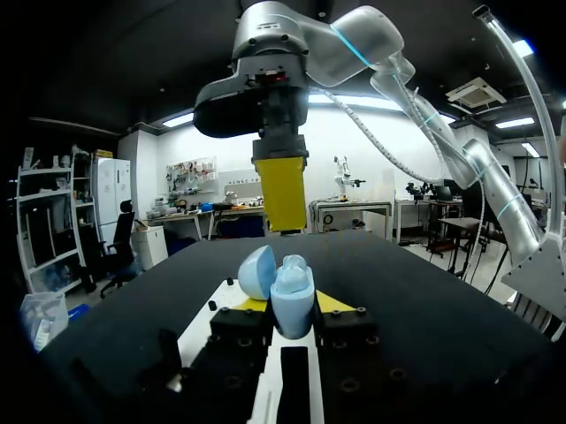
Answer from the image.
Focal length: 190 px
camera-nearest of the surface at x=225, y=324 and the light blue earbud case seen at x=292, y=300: the surface at x=225, y=324
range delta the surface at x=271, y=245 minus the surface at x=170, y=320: 39 centimeters
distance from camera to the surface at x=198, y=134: 294 centimeters
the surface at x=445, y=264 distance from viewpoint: 177 centimeters
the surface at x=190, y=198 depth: 306 centimeters
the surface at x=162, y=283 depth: 31 centimeters
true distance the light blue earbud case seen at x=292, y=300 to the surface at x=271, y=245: 50 centimeters
